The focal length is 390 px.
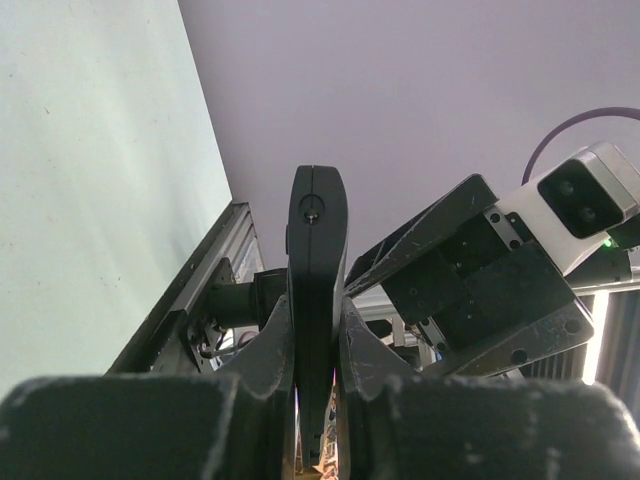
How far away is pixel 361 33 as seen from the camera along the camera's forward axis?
661 millimetres

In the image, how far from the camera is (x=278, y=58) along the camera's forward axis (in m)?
0.687

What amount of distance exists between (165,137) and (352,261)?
48.2cm

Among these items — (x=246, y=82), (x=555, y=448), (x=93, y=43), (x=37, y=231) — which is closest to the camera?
(x=555, y=448)

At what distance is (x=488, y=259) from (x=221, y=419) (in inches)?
9.45

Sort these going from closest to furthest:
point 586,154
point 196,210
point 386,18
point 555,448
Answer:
point 555,448 < point 586,154 < point 196,210 < point 386,18

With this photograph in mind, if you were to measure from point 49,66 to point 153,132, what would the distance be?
0.156 meters

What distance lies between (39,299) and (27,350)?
0.035m

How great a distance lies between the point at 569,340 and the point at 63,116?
399 mm

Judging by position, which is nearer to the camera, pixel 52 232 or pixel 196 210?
pixel 52 232

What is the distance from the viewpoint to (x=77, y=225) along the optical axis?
322mm

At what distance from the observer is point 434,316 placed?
0.258 meters

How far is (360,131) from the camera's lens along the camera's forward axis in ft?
2.414

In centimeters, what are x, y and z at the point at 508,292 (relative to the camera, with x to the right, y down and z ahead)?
(11.1, 3.0, 23.4)

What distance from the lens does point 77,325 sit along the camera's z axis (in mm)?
307

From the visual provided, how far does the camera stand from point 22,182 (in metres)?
0.273

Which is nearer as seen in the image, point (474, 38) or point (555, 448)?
point (555, 448)

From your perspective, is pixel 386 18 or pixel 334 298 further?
pixel 386 18

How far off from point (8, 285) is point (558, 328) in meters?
0.336

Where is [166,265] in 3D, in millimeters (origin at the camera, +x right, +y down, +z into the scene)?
(-185, 26, 458)

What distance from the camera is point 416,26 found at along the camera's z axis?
0.647 m

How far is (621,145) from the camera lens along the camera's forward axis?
0.713 metres

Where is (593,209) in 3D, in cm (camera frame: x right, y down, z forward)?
(14.8, -1.9, 21.2)
